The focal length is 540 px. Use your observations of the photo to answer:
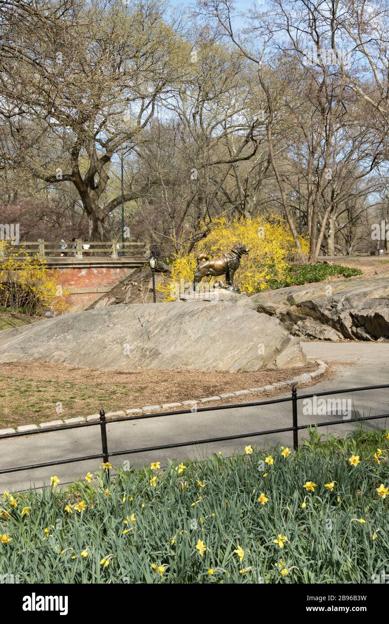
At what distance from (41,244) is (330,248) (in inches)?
888

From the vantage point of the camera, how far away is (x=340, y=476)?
14.6 feet

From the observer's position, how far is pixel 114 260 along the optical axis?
114ft

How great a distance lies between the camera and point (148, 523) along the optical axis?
385 cm

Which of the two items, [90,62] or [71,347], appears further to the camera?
[71,347]

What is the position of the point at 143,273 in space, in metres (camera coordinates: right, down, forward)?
(-3.12, -2.37, 33.41)

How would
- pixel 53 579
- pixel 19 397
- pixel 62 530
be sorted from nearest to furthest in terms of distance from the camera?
pixel 53 579 → pixel 62 530 → pixel 19 397

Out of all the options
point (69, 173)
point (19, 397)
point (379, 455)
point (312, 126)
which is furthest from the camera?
point (69, 173)

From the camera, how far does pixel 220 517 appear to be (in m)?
3.77

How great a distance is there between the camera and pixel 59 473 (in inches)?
230

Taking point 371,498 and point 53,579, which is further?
point 371,498

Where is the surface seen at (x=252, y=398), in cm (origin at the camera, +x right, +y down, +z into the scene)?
(97, 145, 909)

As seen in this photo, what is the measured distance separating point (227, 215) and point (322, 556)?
4074 cm

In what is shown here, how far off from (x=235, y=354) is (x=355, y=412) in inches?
195

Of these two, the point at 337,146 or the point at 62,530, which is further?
the point at 337,146

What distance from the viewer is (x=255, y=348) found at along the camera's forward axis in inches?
471

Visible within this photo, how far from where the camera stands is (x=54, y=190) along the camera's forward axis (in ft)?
161

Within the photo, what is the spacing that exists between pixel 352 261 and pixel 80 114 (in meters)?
18.9

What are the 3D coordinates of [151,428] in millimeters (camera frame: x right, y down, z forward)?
(-607, 1639, 7574)

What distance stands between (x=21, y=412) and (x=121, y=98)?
862 cm

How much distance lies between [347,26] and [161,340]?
67.6ft

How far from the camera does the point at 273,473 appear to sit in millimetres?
4402

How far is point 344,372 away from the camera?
10.8 metres
